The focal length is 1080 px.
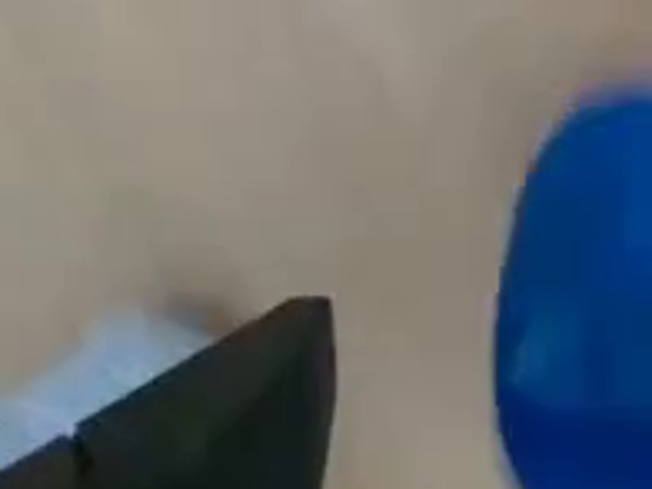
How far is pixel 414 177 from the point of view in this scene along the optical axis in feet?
0.74

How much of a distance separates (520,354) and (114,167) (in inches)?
5.12

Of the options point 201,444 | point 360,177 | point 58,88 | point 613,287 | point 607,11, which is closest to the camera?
point 201,444

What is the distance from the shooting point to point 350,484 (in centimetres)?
24.9

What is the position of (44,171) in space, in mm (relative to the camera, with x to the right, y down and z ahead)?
(-61, -17, 255)

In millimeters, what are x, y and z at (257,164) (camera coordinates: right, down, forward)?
(-13, -17, 234)

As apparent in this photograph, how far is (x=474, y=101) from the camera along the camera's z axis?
0.22 meters

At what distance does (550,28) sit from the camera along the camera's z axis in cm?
21.2

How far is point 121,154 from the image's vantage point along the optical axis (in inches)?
9.56

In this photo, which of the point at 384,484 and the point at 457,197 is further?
the point at 384,484

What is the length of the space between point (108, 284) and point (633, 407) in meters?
0.15

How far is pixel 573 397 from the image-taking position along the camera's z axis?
0.14m

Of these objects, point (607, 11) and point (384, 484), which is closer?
point (607, 11)

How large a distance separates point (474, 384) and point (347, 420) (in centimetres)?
2.9

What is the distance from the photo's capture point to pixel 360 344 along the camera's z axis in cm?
23.9

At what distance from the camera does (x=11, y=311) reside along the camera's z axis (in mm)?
265

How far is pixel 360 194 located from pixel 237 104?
0.03 meters
